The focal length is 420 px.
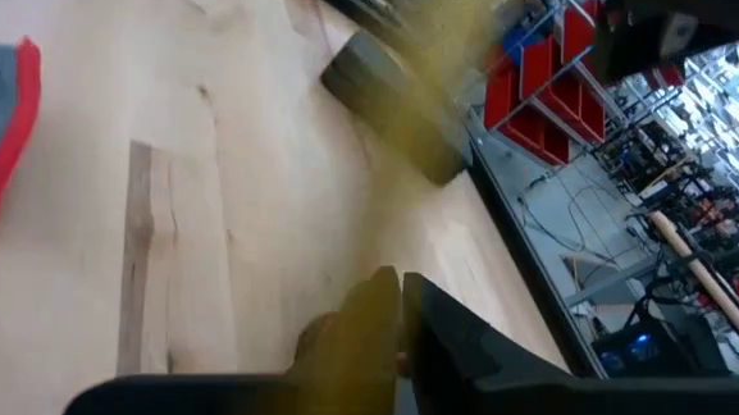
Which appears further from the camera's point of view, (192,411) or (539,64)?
(539,64)

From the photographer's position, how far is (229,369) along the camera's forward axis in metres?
0.157

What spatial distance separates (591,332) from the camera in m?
2.668

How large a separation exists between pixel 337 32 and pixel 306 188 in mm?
273

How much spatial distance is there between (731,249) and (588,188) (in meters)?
3.010

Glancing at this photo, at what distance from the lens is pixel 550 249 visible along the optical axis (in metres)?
3.089

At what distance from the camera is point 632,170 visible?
4834 millimetres

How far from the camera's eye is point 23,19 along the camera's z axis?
0.616ft

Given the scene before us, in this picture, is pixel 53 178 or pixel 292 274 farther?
pixel 292 274

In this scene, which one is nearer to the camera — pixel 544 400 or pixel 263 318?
pixel 544 400

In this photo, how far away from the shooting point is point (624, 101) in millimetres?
3490

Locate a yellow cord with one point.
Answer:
(379, 304)

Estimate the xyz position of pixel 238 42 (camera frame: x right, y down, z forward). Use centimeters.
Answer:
(-9.6, -12.1, 30.4)

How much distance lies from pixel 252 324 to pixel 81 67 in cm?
14.7

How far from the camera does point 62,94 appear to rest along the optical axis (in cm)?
17.8

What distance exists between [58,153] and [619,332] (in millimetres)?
2555

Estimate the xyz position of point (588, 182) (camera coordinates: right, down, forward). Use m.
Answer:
(2.832, -0.323, 5.386)

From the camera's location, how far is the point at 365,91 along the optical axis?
357 millimetres
